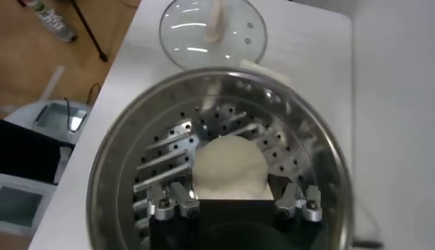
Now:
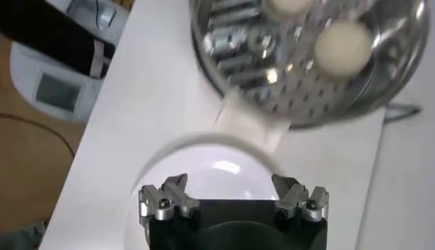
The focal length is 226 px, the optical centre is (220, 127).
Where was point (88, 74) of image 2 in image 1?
[51, 182]
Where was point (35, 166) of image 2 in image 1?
out of view
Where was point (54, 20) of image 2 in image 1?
[14, 140]
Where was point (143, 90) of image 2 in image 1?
[82, 238]
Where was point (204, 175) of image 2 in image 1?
out of view
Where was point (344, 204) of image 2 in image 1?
out of view
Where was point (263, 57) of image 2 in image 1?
hidden
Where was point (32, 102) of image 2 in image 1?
out of view
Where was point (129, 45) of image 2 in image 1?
[70, 187]
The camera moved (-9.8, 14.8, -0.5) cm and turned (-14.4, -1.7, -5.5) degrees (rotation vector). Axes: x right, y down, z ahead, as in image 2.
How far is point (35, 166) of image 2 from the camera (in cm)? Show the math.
Match in image 1: out of view, so can't triangulate
Depth ≈ 116.0 cm
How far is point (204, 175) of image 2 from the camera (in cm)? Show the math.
Match in image 1: out of view, so can't triangulate
Depth ≈ 44.3 cm
